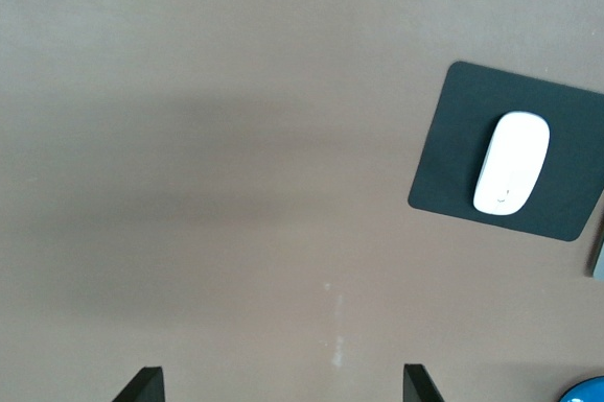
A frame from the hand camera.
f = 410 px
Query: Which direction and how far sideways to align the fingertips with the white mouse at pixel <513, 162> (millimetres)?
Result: Maybe 220 millimetres right.
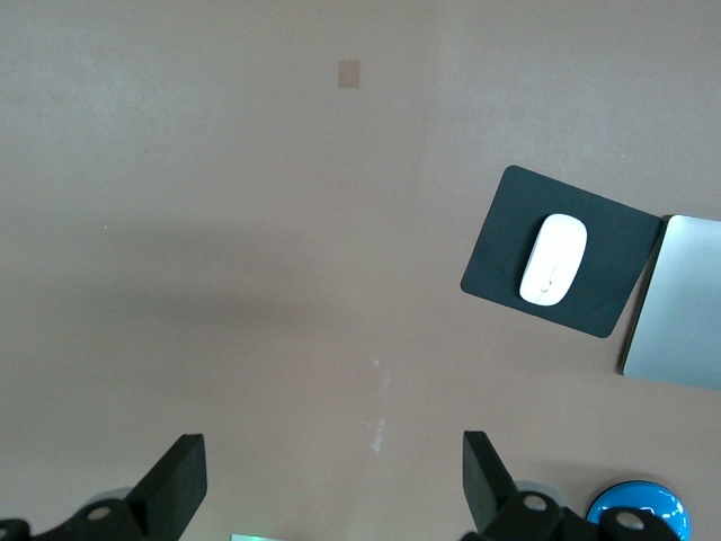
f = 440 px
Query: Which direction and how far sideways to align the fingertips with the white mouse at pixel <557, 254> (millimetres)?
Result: Maybe 237 millimetres right.
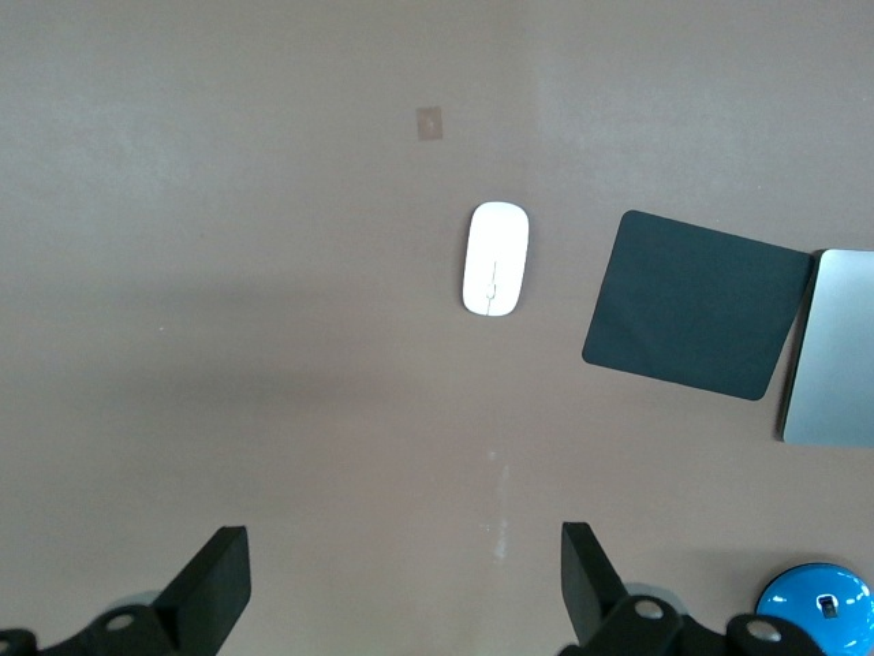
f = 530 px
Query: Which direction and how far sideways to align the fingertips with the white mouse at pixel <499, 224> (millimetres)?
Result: Maybe 66 millimetres right.
